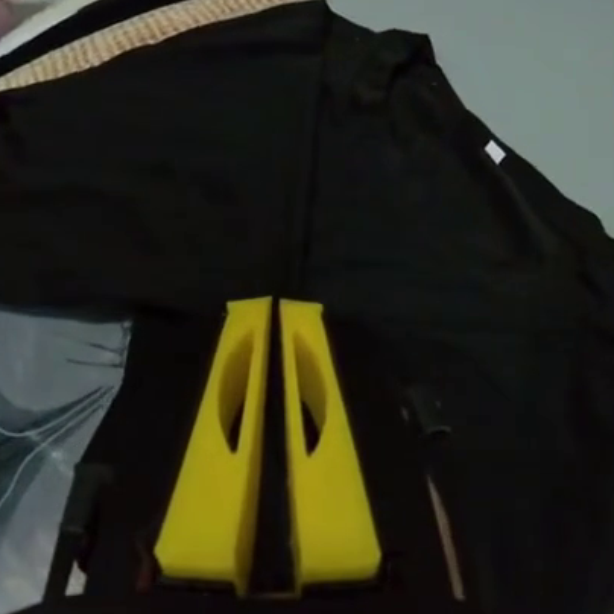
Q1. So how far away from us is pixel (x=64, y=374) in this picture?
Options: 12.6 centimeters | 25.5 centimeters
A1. 25.5 centimeters

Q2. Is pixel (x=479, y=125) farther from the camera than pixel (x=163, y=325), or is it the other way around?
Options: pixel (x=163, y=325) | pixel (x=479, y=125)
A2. pixel (x=479, y=125)

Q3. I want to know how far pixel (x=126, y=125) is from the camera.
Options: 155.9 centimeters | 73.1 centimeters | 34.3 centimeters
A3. 34.3 centimeters

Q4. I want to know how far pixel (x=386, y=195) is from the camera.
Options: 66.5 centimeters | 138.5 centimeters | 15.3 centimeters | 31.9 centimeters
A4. 31.9 centimeters

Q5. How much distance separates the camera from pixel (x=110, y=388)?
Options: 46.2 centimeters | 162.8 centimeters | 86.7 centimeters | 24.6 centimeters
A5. 24.6 centimeters

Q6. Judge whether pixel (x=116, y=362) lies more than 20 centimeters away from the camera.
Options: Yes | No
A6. Yes

